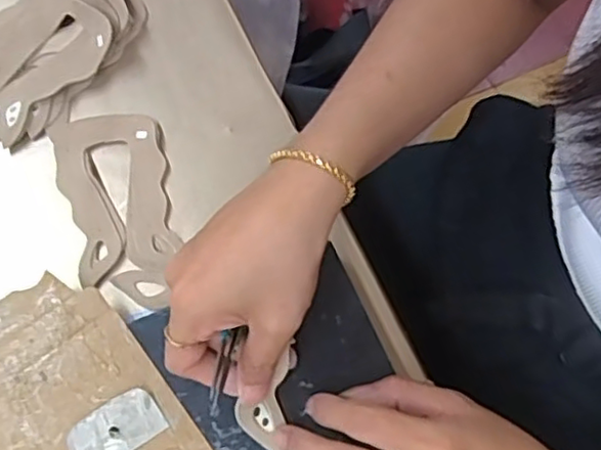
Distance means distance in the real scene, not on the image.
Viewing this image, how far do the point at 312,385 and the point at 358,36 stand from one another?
76.6 cm

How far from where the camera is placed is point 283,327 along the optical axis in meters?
0.327

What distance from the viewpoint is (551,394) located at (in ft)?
1.394

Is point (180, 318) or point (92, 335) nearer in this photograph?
point (180, 318)

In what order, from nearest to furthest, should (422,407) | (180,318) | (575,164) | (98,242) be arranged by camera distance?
(575,164), (180,318), (422,407), (98,242)

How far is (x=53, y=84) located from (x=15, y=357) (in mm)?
192

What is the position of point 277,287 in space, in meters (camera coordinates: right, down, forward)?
(-0.011, 0.030, 0.322)

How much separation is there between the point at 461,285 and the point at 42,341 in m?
0.279

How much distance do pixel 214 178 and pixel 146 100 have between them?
0.077 meters

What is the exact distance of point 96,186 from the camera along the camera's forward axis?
0.430 meters

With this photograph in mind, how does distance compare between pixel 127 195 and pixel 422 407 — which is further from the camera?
pixel 127 195

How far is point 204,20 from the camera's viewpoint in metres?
0.485

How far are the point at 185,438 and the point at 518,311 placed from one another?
0.224 m

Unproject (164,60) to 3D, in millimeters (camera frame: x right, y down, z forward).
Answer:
(-98, -118, 474)

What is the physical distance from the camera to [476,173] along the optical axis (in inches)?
19.18

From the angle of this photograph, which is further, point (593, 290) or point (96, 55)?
point (96, 55)

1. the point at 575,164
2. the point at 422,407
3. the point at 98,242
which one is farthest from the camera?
the point at 98,242

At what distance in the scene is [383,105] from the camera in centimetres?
35.0

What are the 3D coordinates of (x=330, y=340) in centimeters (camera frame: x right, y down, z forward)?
(1.7, 6.6, 38.5)

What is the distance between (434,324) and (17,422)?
0.300m

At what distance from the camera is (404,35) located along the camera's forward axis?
36.6 cm

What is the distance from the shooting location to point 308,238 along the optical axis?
324 millimetres

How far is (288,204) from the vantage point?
0.324 metres
